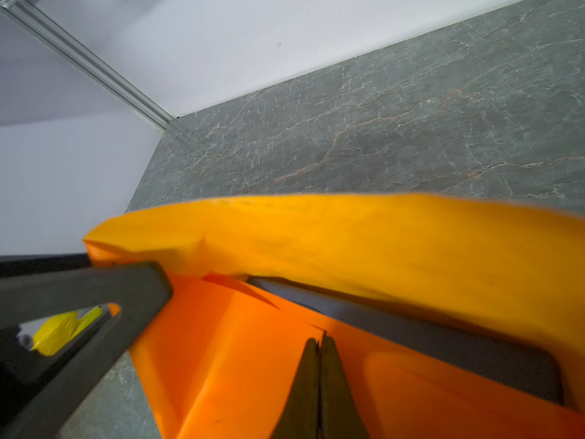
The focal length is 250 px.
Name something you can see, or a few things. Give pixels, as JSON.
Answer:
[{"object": "gift box", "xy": [419, 334]}]

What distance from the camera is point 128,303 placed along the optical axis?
9.2 cm

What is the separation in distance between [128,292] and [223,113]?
48.4cm

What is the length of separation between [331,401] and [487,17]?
0.393 m

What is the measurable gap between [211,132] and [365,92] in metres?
0.319

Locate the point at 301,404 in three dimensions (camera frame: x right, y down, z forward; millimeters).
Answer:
(3, 44, 64)

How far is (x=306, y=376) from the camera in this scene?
0.073 metres

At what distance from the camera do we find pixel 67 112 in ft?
1.764

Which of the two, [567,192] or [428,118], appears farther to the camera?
[428,118]

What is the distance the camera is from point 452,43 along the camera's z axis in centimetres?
27.1

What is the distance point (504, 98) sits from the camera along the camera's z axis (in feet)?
0.705

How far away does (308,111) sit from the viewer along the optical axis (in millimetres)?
368

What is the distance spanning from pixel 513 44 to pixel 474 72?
4.3cm

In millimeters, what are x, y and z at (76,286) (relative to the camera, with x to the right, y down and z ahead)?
(-65, 19, 83)

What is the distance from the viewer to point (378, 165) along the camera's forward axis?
266 mm

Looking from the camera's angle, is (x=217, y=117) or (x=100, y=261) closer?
(x=100, y=261)

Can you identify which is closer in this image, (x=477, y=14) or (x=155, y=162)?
(x=477, y=14)

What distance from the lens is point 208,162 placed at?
468 mm
